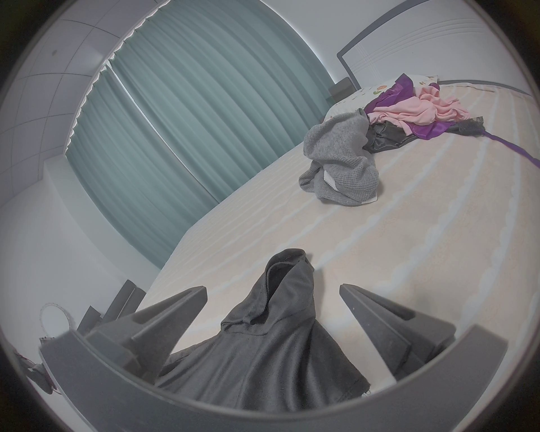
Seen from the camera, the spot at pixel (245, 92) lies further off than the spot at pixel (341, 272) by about 91.4 centimeters.
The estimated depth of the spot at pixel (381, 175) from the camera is 22.0 centimeters.
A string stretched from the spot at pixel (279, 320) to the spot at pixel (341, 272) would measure 8.6 centimeters.
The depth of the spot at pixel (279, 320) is 12.9 centimeters.
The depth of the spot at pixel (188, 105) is 105.8 centimeters.
